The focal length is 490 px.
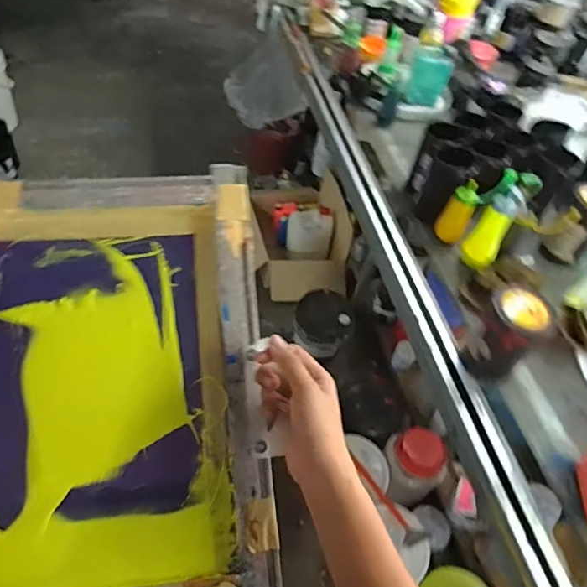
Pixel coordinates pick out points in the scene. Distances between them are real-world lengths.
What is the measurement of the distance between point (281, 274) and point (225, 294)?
1.557 metres

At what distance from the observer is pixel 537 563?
708mm

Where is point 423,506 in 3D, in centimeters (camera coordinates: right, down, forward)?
(41.1, 68.1, 153.5)

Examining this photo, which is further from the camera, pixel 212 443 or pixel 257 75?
pixel 257 75

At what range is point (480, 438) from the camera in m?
0.838

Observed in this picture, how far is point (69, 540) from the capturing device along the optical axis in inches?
18.12

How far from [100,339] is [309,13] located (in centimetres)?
182.2

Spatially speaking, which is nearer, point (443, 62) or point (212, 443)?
point (212, 443)

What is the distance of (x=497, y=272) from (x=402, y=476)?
2.253 ft

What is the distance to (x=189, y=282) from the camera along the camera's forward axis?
0.578m

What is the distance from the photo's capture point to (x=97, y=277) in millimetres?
560

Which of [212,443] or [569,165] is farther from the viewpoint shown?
[569,165]

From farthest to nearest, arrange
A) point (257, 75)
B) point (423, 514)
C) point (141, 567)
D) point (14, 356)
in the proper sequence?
point (257, 75) → point (423, 514) → point (14, 356) → point (141, 567)

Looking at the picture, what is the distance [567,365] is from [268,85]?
1.746m

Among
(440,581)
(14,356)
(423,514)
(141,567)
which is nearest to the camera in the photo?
(141,567)

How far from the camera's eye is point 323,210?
226.5cm

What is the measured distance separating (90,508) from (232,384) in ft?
0.630

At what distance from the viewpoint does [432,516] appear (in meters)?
1.499

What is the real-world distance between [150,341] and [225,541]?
22.8 centimetres

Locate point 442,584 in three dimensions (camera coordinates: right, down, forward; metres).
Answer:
(0.391, 0.774, 1.268)

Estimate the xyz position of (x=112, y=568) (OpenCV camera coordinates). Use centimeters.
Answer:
(-17.9, 27.2, 45.5)

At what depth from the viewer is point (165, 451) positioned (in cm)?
50.5

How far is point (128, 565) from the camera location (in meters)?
0.458
